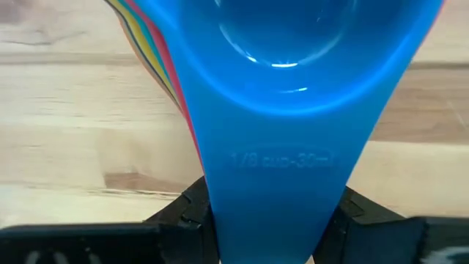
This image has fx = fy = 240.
How much distance separates the camera from the glossy blue measuring cup? -> 5.5 centimeters
The glossy blue measuring cup: does the gripper go up or down in its camera picture to point straight at it? -> Up
